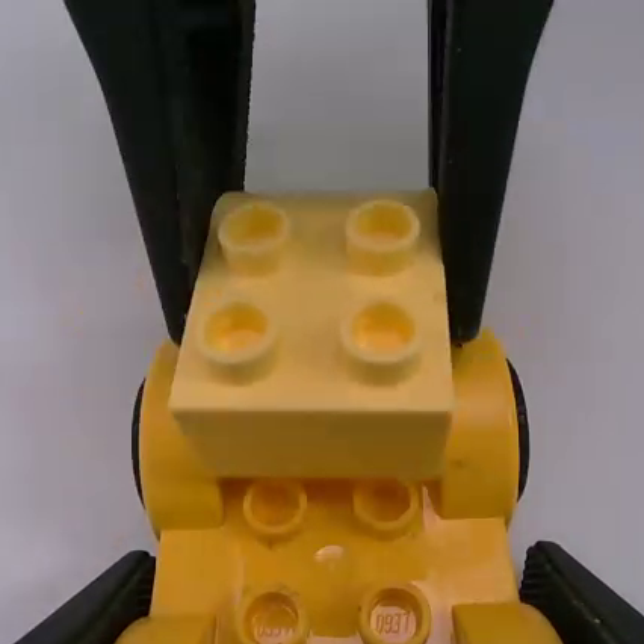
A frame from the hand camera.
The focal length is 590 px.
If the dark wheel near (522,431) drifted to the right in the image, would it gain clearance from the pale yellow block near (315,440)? yes
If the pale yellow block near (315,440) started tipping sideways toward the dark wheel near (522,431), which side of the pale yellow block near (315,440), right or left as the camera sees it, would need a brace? right
